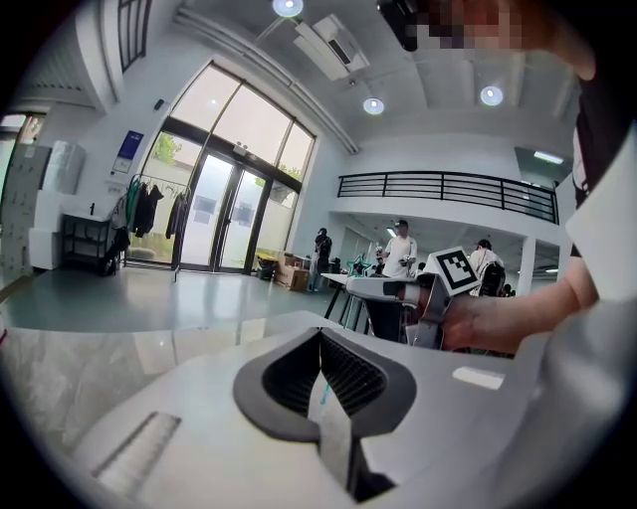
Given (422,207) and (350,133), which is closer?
(422,207)

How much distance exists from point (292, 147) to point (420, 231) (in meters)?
4.827

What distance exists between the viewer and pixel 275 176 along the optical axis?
3.365 metres

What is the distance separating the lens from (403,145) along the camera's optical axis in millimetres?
3533

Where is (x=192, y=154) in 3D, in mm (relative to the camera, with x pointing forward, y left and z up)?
(1982, 2328, 1834)

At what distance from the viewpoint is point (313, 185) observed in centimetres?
401.3

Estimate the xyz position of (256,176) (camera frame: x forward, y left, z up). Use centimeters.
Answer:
(307.9, 142.6, 176.9)

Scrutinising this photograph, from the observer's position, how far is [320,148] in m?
3.936

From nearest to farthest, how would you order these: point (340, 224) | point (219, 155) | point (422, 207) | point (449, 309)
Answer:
point (449, 309), point (219, 155), point (422, 207), point (340, 224)

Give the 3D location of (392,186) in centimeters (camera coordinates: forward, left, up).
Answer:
(369.4, -203.5, 185.2)

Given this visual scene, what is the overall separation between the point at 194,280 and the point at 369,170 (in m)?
5.219

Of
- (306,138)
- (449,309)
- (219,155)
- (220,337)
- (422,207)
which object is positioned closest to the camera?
(449,309)

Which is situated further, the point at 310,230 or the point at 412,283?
the point at 310,230

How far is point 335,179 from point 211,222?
3.859 metres

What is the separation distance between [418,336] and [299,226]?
12.852ft

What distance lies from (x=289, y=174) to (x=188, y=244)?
2.933 m

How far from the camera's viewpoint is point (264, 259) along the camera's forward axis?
11.010 ft

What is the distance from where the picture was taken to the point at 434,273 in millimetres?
174

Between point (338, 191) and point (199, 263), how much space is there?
4.472 metres

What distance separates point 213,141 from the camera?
2.145 meters

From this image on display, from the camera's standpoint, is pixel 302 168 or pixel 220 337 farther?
pixel 302 168

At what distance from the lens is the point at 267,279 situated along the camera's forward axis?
3.462 m

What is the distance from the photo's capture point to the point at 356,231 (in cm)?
621.9
